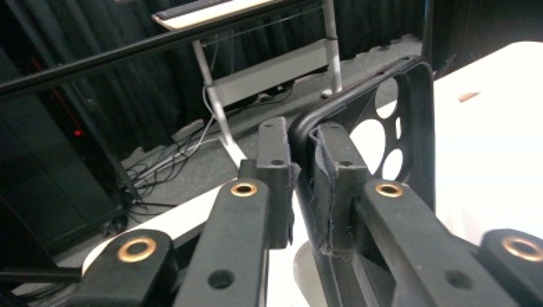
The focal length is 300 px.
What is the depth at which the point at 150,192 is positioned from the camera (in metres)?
1.594

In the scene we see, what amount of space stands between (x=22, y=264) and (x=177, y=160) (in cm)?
88.7

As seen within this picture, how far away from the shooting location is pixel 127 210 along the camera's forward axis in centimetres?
145.0

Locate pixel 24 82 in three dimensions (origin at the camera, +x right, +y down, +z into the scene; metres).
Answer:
(-0.613, -0.176, 0.760)

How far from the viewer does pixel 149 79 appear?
1.811 m

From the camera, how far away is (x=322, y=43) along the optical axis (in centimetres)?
177.2

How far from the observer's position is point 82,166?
1.189 meters

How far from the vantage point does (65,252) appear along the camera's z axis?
1310 millimetres

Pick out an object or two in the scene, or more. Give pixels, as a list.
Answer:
- phone case (372, 129)

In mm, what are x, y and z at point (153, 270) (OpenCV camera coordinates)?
(-22, 22, 56)

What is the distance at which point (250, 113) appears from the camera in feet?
6.796

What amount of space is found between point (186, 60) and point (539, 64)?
1.756 meters

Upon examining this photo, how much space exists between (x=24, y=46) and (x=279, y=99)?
1.425 metres

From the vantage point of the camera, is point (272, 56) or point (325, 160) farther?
point (272, 56)

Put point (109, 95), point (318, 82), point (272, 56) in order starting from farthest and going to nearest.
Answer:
point (318, 82)
point (272, 56)
point (109, 95)

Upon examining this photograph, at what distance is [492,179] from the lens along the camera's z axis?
28.0 centimetres

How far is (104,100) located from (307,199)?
1.927 m

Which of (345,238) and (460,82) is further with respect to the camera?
(460,82)
